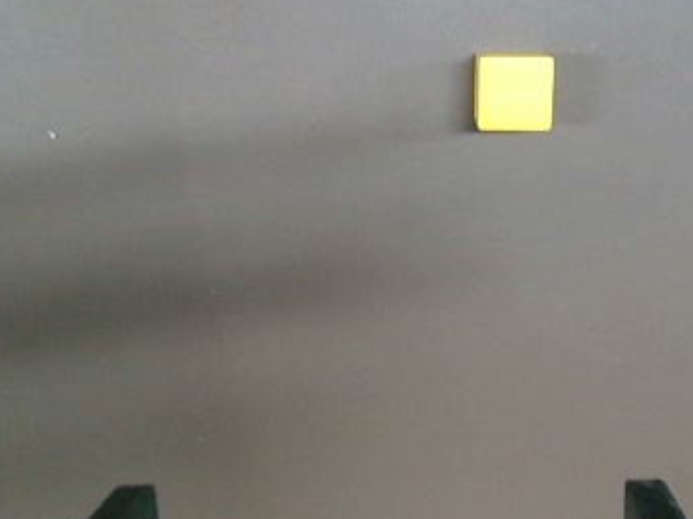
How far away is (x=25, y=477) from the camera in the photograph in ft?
2.291

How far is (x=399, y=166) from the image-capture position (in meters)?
0.584

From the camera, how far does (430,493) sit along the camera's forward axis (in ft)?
2.181

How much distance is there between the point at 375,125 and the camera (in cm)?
57.7

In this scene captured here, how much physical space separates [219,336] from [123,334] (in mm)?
75

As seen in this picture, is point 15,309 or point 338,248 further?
point 15,309

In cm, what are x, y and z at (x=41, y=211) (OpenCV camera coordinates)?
(-22.7, -3.7, 62.5)

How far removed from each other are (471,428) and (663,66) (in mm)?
320

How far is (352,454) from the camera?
0.661 meters

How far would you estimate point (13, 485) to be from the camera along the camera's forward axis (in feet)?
2.304

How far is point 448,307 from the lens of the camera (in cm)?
61.4

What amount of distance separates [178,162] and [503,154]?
0.241 meters

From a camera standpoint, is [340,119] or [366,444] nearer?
[340,119]

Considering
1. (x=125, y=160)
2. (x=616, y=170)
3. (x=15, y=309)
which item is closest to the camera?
(x=616, y=170)

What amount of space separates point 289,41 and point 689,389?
412 millimetres

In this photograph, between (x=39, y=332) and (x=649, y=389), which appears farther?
(x=39, y=332)

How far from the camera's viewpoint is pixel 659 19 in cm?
53.0

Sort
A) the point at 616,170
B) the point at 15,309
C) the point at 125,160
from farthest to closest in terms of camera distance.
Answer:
the point at 15,309, the point at 125,160, the point at 616,170

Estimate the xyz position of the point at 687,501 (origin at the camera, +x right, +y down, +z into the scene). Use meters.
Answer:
(0.285, 0.203, 0.643)

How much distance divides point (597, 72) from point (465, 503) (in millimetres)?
367

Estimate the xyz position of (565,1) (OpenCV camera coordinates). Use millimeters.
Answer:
(154, -183, 534)

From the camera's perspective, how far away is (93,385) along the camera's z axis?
26.22 inches

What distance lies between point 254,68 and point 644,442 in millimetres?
426
